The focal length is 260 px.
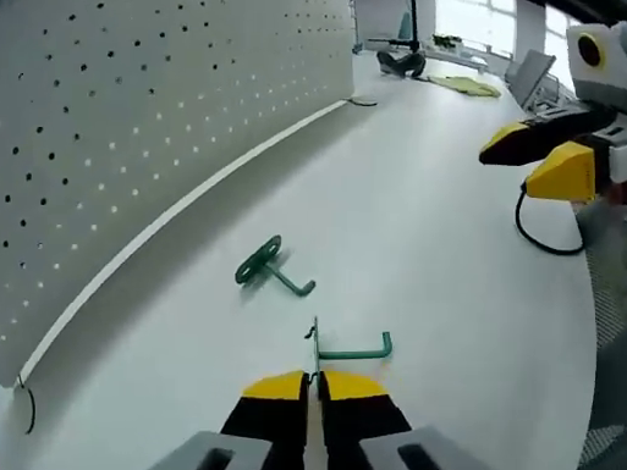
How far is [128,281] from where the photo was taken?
0.605 ft

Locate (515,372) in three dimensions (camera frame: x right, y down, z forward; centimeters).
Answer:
(12.9, 8.4, 10.8)

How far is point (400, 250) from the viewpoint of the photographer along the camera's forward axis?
0.188m

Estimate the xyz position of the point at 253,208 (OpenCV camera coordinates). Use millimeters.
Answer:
(-56, -26, 238)

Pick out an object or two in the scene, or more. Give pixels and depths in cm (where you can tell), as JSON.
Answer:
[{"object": "green hook", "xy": [355, 354], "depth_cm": 13.5}, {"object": "table", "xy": [424, 269], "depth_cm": 17.4}, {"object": "black cable", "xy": [523, 231]}]

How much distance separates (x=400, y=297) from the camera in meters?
0.160

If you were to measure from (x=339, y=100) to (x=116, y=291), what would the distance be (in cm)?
46.0

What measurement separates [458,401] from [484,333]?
0.160ft

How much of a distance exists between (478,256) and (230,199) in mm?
235

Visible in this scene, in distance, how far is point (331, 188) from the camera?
0.820 feet

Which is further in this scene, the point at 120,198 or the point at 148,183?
the point at 148,183

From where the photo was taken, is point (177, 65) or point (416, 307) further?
point (177, 65)

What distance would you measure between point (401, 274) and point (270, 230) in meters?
0.111

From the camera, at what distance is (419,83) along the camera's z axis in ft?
2.059

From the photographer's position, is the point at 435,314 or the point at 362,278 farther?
the point at 362,278

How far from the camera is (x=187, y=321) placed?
0.157 m

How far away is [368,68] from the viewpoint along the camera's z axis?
2.633ft

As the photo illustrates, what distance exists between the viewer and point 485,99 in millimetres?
560
